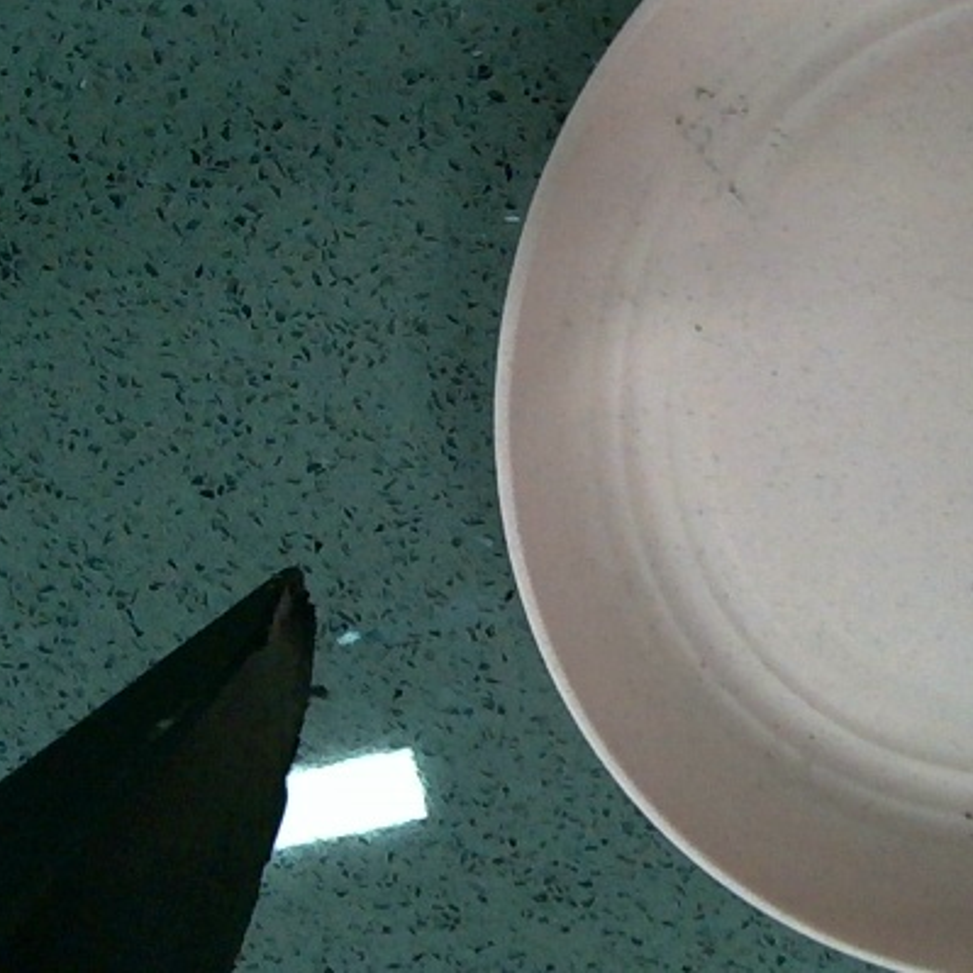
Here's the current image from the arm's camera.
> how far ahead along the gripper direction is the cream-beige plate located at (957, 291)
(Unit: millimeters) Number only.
97
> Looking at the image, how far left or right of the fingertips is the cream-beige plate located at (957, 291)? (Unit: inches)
2.2 to the right
